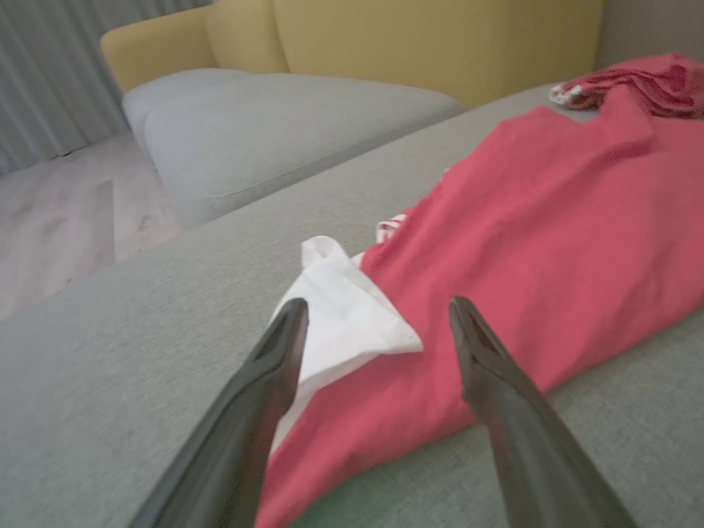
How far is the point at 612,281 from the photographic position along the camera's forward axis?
0.525 feet

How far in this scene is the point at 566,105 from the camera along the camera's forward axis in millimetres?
398

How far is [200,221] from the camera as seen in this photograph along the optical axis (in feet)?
1.87

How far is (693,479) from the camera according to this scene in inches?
4.40

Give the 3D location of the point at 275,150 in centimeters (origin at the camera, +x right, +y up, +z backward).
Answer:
(-12.1, 18.0, -58.7)

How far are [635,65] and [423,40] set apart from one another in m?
0.54

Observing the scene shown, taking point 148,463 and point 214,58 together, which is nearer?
point 148,463

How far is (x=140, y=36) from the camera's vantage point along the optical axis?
2.15 m

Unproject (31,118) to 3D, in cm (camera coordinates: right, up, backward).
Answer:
(-234.3, 106.5, -270.7)

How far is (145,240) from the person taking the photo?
125.6 centimetres

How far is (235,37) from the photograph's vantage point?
1819mm

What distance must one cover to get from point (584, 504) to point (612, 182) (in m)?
0.24

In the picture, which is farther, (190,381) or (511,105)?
(511,105)

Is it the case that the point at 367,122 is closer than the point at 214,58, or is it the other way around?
the point at 367,122

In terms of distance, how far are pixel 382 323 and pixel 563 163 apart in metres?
0.20

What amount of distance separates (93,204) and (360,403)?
1.98m

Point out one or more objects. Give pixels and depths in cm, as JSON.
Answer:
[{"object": "garment", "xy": [567, 220], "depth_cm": 20.5}]

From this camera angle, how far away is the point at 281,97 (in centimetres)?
83.1
